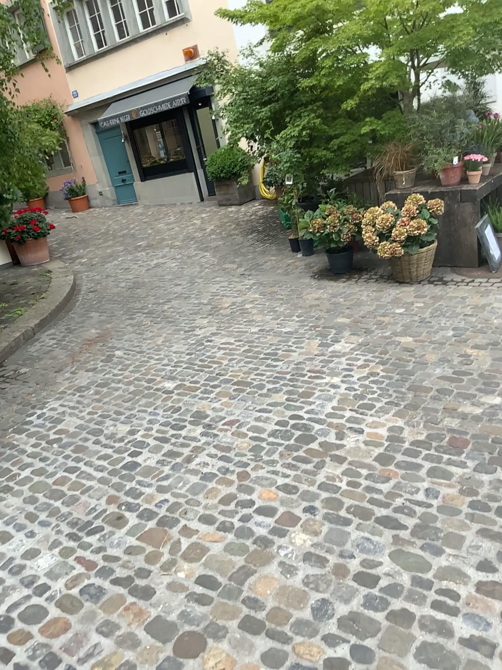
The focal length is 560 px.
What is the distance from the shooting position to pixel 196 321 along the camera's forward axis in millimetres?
4984

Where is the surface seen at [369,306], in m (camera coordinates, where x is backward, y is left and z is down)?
(-4.59, -0.98, -0.18)

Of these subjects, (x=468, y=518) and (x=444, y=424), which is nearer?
(x=468, y=518)

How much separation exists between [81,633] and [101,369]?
2.56 m

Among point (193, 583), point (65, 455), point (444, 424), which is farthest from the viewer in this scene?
point (65, 455)

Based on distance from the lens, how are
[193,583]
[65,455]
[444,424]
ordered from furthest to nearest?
[65,455] → [444,424] → [193,583]

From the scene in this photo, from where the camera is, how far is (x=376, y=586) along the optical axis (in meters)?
1.91

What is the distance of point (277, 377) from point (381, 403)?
779 mm

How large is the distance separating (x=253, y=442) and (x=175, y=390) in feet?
3.20

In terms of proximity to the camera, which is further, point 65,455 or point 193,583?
point 65,455

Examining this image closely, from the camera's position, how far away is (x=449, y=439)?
2650mm

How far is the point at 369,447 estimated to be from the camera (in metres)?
2.71

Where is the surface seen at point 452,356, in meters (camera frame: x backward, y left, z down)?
(-3.47, -1.27, 0.18)

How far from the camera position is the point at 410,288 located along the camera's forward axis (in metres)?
4.89

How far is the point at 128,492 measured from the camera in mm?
2713

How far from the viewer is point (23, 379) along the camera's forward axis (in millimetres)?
4445

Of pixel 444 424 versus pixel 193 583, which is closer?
pixel 193 583

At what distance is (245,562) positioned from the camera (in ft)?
6.99

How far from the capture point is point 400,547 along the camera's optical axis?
207 centimetres

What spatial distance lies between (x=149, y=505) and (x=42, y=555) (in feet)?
1.62

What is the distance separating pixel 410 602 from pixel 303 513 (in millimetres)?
610

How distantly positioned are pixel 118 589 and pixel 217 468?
2.58 ft

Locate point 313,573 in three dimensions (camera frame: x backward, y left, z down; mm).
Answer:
(-2023, -233, 893)
